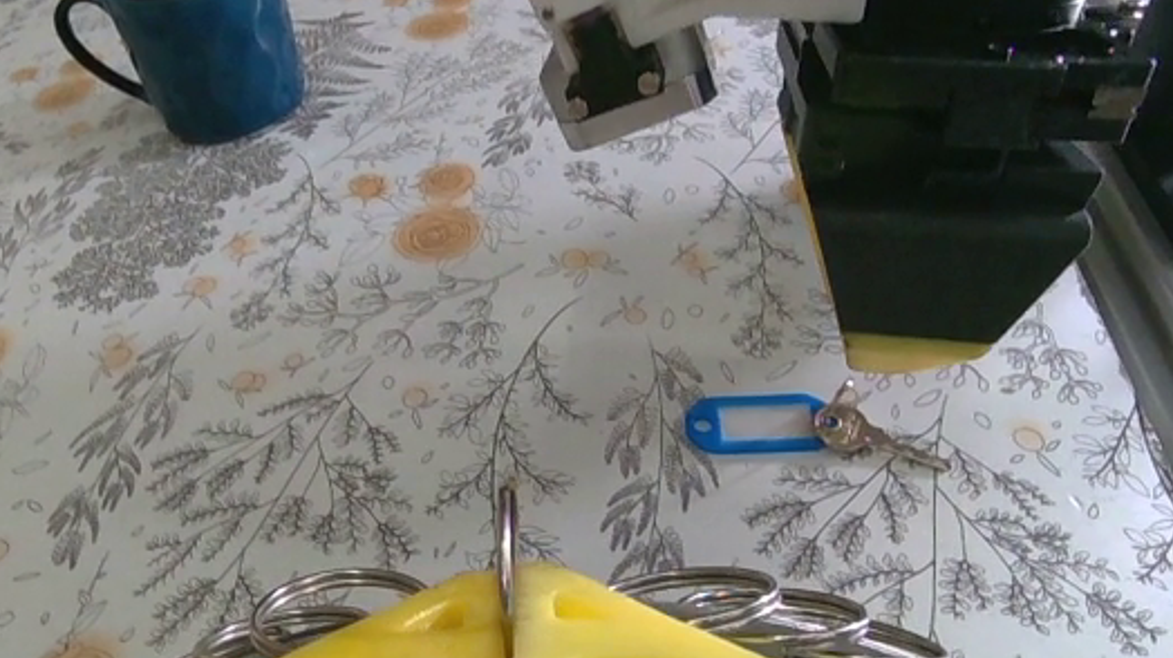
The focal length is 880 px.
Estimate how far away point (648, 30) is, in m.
0.202
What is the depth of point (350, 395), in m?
0.322
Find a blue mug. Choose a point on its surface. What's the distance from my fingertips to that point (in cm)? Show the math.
Where the fingertips would meet: at (512, 613), depth ≈ 9.4 cm
Blue mug: at (198, 3), depth ≈ 41.3 cm
Forward = object depth − fingertip depth = 41.3 − 9.4 = 31.9 cm
Right of the fingertips ≈ -14.4 cm
Down from the fingertips ≈ -17.3 cm
Total distance = √(forward² + right² + down²) = √(31.9² + (-14.4)² + (-17.3)²) = 39.0 cm
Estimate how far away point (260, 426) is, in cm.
31.5
